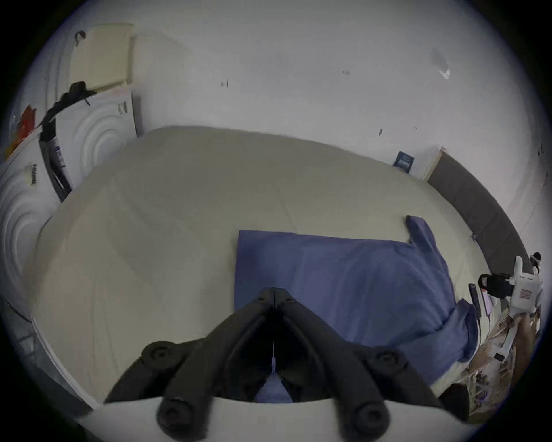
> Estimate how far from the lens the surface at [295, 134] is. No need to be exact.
87 centimetres
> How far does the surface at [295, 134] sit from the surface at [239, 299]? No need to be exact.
92 centimetres
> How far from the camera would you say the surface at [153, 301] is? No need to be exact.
18 centimetres
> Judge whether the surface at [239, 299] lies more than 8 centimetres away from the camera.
yep
